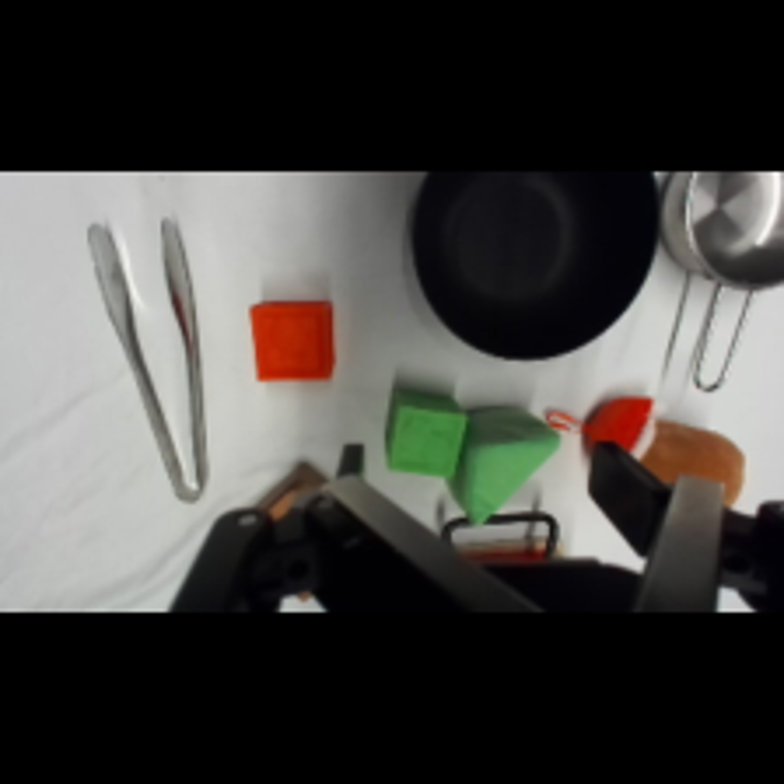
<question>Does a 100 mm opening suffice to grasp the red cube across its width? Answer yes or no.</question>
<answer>yes</answer>
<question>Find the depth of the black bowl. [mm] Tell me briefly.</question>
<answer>Looks like 360 mm.</answer>
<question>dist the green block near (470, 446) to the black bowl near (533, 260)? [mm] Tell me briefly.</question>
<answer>Straight line: 168 mm.</answer>
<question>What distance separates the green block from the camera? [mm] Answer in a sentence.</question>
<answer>It's 338 mm away.</answer>
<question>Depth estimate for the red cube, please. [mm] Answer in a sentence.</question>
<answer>The red cube sits about 316 mm away.</answer>
